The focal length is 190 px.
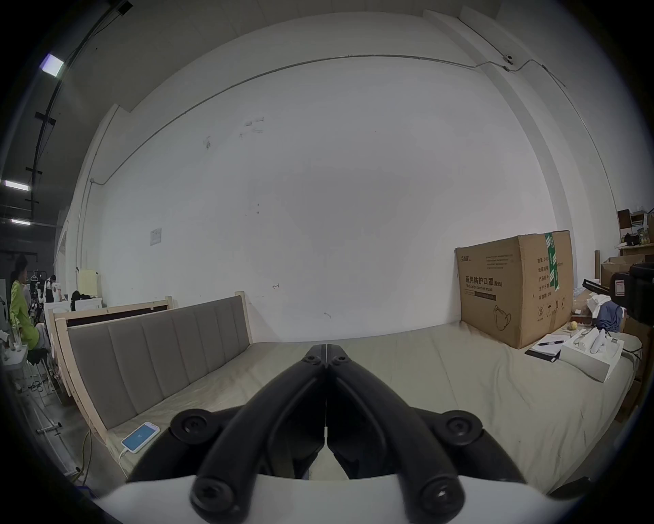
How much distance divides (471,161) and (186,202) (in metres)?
2.508

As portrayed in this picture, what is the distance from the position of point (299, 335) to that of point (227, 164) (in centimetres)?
151.0

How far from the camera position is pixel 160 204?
1488 mm

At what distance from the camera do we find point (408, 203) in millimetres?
1197

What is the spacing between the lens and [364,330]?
3.953ft

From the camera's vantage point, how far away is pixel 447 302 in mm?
1140

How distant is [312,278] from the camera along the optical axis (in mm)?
1262

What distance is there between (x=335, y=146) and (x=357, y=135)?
197 millimetres

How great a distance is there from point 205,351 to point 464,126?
2.499 meters

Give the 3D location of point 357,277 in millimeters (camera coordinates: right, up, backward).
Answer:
(195, -94, -1225)

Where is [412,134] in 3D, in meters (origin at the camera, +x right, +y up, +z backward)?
(0.667, 1.004, -1.201)

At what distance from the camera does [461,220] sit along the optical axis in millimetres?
1141

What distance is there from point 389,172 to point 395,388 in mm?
1278

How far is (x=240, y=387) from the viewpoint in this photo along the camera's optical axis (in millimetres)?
651

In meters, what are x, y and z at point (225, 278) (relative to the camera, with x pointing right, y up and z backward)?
(-0.778, -0.122, -1.345)

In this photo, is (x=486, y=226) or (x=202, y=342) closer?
(x=202, y=342)

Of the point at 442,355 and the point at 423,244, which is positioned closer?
the point at 442,355

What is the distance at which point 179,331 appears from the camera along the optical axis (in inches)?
26.29

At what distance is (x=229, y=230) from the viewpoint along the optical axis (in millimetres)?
1355

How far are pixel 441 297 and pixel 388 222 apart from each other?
0.620 metres

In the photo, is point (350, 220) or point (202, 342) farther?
point (350, 220)
